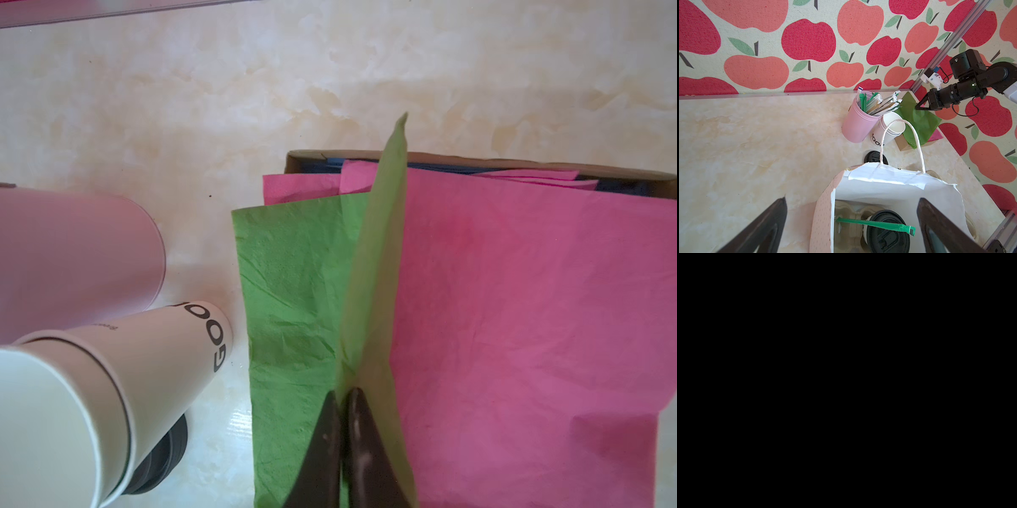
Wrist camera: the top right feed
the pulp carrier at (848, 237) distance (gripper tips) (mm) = 330
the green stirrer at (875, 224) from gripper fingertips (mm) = 221
